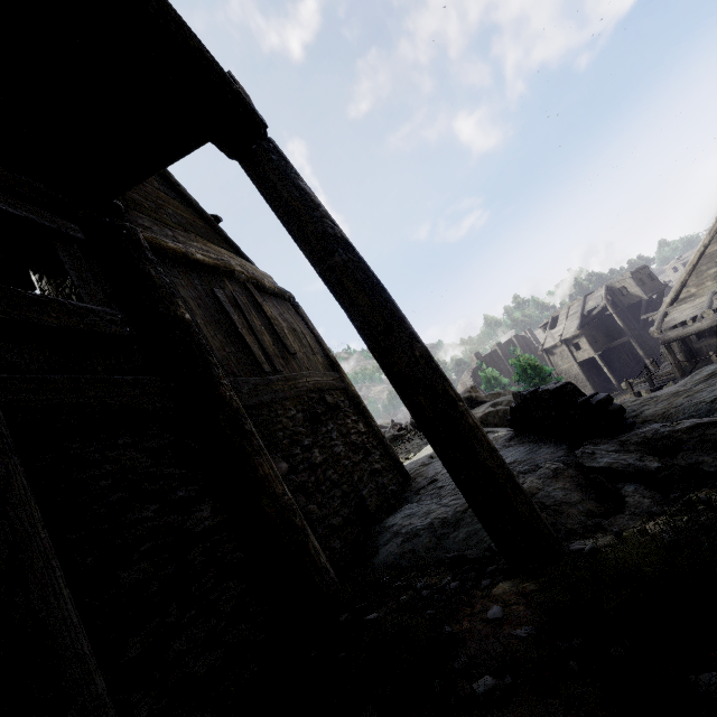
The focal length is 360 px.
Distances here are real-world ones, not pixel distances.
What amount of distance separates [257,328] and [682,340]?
23.4 metres

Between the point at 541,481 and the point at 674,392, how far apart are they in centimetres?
236

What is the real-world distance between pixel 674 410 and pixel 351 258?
172 inches

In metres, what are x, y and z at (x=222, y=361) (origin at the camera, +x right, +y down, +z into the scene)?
(-1.77, 0.04, 4.66)

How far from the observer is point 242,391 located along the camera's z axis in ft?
14.9

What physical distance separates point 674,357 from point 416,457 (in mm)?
16237

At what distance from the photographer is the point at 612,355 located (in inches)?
1588

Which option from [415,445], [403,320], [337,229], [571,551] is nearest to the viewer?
[571,551]

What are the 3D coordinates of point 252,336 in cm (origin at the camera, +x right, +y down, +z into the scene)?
(-172, -35, 582)

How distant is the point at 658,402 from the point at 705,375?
0.66 metres

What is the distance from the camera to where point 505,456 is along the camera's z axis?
233 inches

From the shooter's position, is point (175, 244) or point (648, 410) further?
point (175, 244)

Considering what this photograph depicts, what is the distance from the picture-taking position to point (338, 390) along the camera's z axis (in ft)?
26.1

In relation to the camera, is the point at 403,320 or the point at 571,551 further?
the point at 403,320

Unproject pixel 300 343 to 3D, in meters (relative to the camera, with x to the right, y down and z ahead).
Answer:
(-1.19, -0.31, 7.42)

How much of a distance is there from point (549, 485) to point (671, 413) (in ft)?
6.23

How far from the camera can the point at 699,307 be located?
17.7 metres

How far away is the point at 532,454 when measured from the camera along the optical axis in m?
5.32

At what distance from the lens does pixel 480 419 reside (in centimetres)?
1402

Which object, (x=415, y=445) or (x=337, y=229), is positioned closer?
(x=337, y=229)

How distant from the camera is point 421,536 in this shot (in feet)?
13.6

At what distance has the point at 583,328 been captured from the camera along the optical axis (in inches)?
1489

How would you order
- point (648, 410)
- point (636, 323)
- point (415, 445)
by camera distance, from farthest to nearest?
1. point (636, 323)
2. point (415, 445)
3. point (648, 410)
